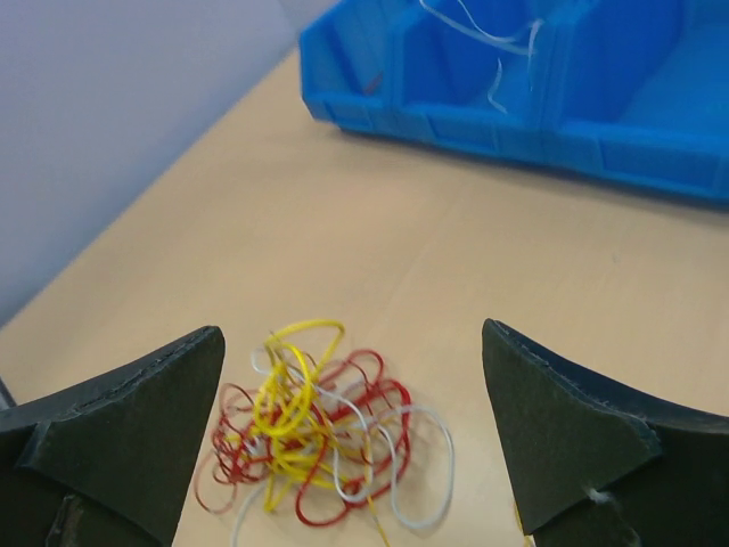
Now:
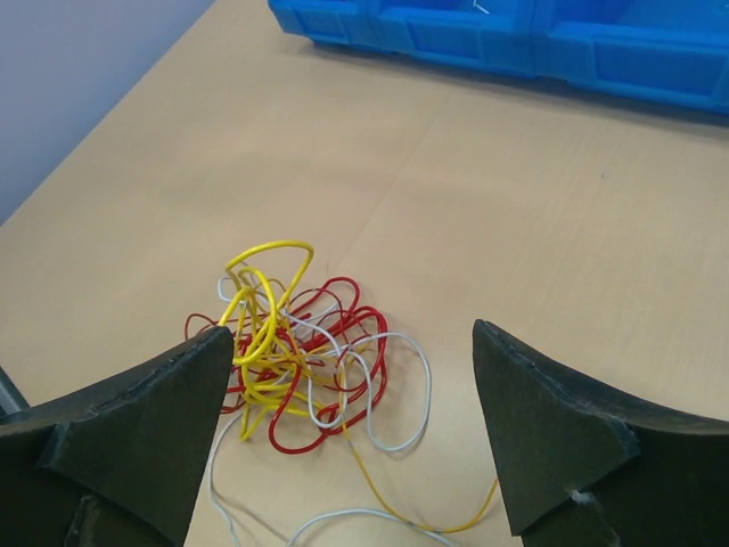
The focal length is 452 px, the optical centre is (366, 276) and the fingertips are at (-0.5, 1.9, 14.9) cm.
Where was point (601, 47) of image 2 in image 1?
[607, 144]
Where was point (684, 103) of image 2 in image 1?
[686, 193]
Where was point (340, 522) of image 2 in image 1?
out of view
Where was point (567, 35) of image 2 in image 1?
[575, 133]
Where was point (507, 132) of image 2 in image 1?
[521, 215]
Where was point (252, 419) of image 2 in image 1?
[277, 491]
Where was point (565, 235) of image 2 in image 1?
[579, 315]
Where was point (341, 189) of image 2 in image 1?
[365, 267]
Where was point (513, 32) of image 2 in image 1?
[525, 128]
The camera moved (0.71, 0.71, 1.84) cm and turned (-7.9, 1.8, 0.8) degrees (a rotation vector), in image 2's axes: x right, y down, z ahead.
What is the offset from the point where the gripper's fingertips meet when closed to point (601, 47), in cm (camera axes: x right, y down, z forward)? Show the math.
In image 1: (607, 144)
Lens distortion: small, but the point shifts too little to triangulate reliably
Depth ≈ 26.4 cm
Right of the camera ≈ 14.0 cm
Down from the camera ≈ -13.6 cm
From the fingertips = (right, down, depth) − fingertips = (14.0, -13.6, 26.4) − (-0.5, 1.9, 14.9) = (14.5, -15.5, 11.5) cm
Would the fingertips close on that exact spot? no
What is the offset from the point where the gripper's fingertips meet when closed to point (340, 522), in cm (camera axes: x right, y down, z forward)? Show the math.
In image 1: out of view, so can't triangulate
Depth ≈ 23.1 cm
Right of the camera = (x − centre x) × depth / focal length = (340 − 366) × 23.1 / 452 = -1.3 cm
Down from the camera = (y − centre y) × depth / focal length = (522 − 276) × 23.1 / 452 = 12.6 cm
From the fingertips = (right, down, depth) − fingertips = (-1.3, 12.6, 23.1) − (-0.5, 1.9, 14.9) = (-0.8, 10.7, 8.2) cm
Would the fingertips close on that exact spot? no
